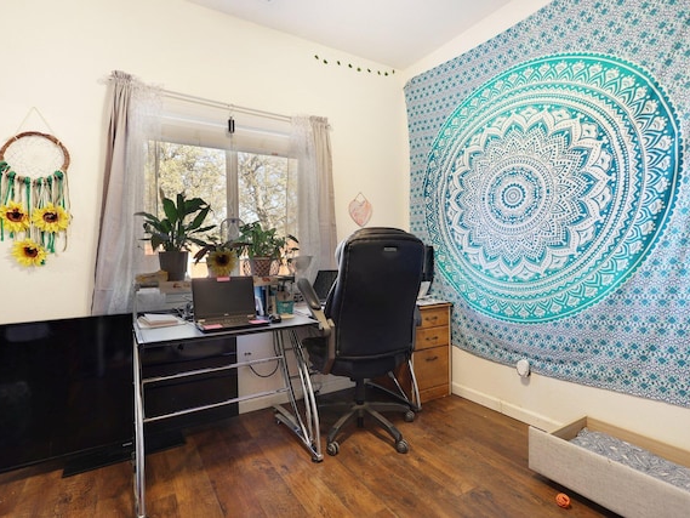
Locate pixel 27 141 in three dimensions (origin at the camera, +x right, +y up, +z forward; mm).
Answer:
(-1769, 654, 1945)

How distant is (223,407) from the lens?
8.23 feet

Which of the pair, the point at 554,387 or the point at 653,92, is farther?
the point at 554,387

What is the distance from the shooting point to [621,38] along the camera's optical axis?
1.98m

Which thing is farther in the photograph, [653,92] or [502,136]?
[502,136]

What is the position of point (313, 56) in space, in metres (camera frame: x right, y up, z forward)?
(-0.27, 1.68, 2.97)

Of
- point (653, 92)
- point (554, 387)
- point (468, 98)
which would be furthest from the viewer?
point (468, 98)

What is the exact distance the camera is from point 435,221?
3.07m

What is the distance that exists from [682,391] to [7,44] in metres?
3.94

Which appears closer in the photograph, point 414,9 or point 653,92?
point 653,92

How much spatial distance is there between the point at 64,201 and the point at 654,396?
3.40 meters

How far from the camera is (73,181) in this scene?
6.78 ft

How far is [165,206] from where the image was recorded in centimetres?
204

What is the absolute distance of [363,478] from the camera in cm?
187

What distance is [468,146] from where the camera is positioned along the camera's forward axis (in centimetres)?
279

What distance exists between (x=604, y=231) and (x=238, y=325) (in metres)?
2.12

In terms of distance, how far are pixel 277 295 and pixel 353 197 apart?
4.29ft

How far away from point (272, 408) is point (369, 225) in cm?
174

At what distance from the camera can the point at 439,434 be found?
91.2 inches

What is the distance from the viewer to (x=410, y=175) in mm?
3361

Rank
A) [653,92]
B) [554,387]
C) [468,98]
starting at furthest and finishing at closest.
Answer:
[468,98] → [554,387] → [653,92]

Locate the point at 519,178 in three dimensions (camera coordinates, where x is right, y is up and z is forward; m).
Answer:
(1.19, 0.55, 2.48)

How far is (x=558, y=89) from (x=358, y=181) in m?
1.58
